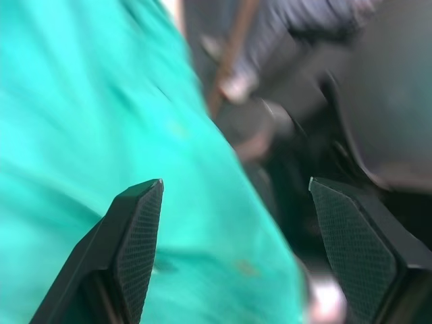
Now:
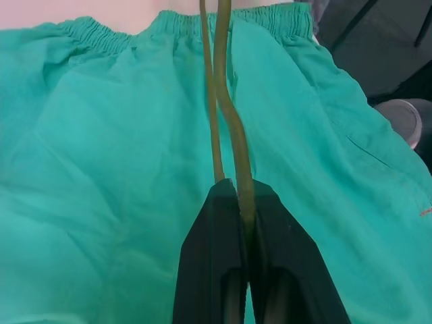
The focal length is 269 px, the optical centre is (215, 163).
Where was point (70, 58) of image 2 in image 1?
out of view
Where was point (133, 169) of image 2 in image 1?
out of view
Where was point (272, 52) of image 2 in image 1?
out of view
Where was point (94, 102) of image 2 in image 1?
out of view
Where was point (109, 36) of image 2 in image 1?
out of view
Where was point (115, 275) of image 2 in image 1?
out of view
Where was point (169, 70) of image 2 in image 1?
out of view
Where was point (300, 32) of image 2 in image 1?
out of view
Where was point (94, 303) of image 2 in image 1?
out of view
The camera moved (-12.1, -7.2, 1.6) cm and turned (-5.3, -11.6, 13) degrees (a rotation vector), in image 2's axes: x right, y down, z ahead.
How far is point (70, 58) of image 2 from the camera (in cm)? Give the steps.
In image 1: out of view, so can't triangulate
Estimated depth: about 23.2 cm
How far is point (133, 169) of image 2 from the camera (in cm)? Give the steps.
In image 1: out of view, so can't triangulate
Estimated depth: about 17.7 cm
